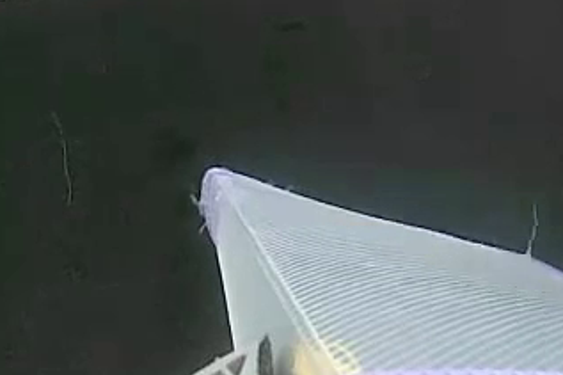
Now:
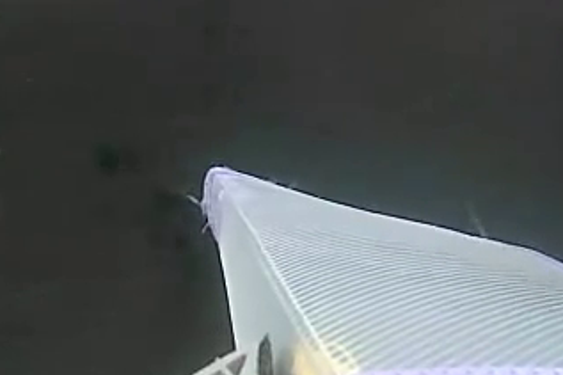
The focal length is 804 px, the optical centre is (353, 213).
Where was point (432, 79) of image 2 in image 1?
[499, 89]
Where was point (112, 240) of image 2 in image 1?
[174, 234]
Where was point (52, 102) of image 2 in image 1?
[121, 92]
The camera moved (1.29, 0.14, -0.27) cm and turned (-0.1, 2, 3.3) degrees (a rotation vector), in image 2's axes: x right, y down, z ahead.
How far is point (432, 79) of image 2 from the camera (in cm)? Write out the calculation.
In image 1: (499, 89)
Lens distortion: small
With the camera's turn undone = (499, 89) rotated by (0.1, -2, -3.3) degrees = (463, 81)
Disparity in x = 463 − 432 = 31 px
Pixels from centre = 463 − 353 = 110 px
Depth = (focal length × move right − pixels from centre × move ahead) / disparity = (804 × 1.29 − 110 × (-0.27)) / 31 = (1037.16 − (-29.7)) / 31 = 1066.86 / 31 = 34.4 cm
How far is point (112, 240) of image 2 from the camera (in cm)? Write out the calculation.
In image 1: (174, 234)
Lens distortion: small
With the camera's turn undone = (174, 234) rotated by (0.1, -2, -3.3) degrees = (146, 244)
Disparity in x = 146 − 112 = 34 px
Pixels from centre = 146 − 353 = -207 px
Depth = (focal length × move right − pixels from centre × move ahead) / disparity = (804 × 1.29 − (-207) × (-0.27)) / 34 = (1037.16 − 55.89) / 34 = 981.27 / 34 = 28.9 cm
